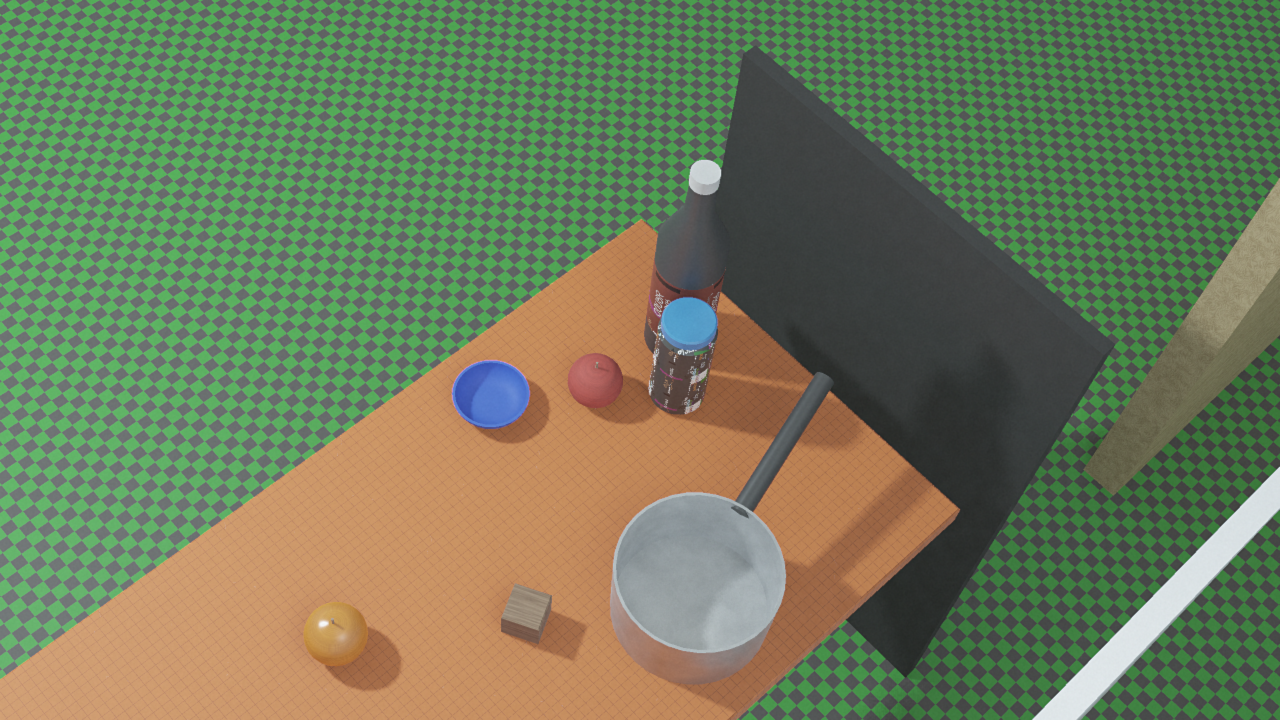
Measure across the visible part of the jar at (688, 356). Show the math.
Real size ≈ 6.1 cm
Edge pixels: (654, 351), (711, 360)
Size in pixels = √((711 - 654)² + (360 - 351)²) = 58 px
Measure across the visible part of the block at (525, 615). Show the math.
Real size ≈ 4.9 cm
Edge pixels: (518, 637), (534, 590)
Size in pixels = √((534 - 518)² + (637 - 590)²) = 50 px
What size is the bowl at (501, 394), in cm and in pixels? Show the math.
Real size ≈ 8.2 cm
Edge pixels: (452, 394), (528, 394)
Size in pixels = 528 - 452 = 76 px
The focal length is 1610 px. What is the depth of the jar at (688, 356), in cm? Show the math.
Depth = focal length × real size / size in pixels = 1610 × 6.1 / 58 = 169.3 cm
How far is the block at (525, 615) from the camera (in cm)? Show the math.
Depth = focal length × real size / size in pixels = 1610 × 4.9 / 50 = 157.8 cm
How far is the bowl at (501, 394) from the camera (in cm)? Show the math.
Depth = focal length × real size / size in pixels = 1610 × 8.2 / 76 = 173.7 cm
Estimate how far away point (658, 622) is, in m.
1.643
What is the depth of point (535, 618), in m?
1.597
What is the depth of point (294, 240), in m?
2.794
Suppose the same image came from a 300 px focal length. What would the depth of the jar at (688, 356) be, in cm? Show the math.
Depth = focal length × real size / size in pixels = 300 × 6.1 / 58 = 31.6 cm
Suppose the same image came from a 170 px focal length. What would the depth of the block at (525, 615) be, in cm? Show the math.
Depth = focal length × real size / size in pixels = 170 × 4.9 / 50 = 16.7 cm
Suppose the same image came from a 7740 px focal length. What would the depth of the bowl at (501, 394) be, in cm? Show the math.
Depth = focal length × real size / size in pixels = 7740 × 8.2 / 76 = 835.1 cm
